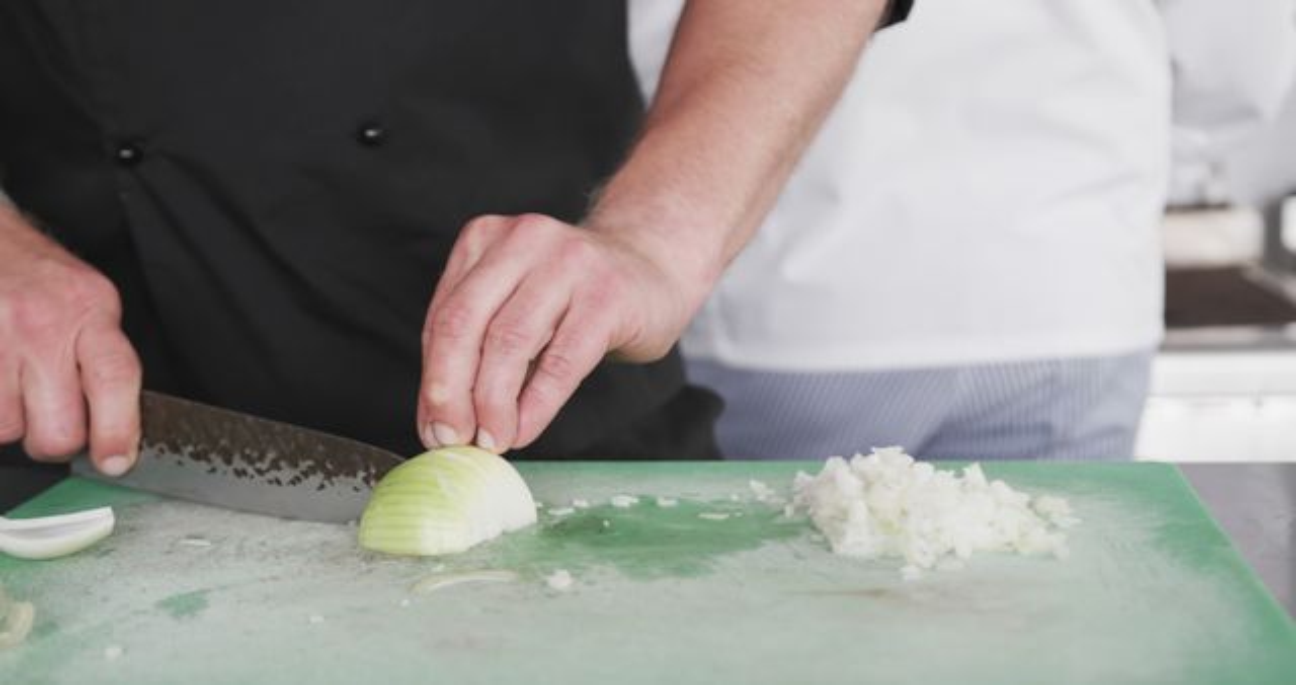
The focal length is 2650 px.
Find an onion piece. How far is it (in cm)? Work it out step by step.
Position in the image: (446, 503)
Opposite edges: (361, 521), (525, 485)
Size in the image = sqrt((525 - 361)^2 + (521 - 485)^2) = 168 px
True size ≈ 7.8 cm
Depth = focal length * true size / size in the image = 2650 * 7.8 / 168 = 123.0 cm
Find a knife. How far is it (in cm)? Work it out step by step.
Position in the image: (248, 461)
Opposite edges: (73, 461), (381, 477)
Size in the image = sqrt((381 - 73)^2 + (477 - 461)^2) = 308 px
True size ≈ 15.4 cm
Depth = focal length * true size / size in the image = 2650 * 15.4 / 308 = 132.5 cm
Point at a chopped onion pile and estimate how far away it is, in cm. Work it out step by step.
Position in the image: (926, 511)
Opposite edges: (794, 495), (1078, 521)
Size in the image = sqrt((1078 - 794)^2 + (521 - 495)^2) = 285 px
True size ≈ 13.0 cm
Depth = focal length * true size / size in the image = 2650 * 13.0 / 285 = 120.9 cm
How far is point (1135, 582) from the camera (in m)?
1.168
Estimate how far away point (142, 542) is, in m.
1.277
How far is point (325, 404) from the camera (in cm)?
148.2
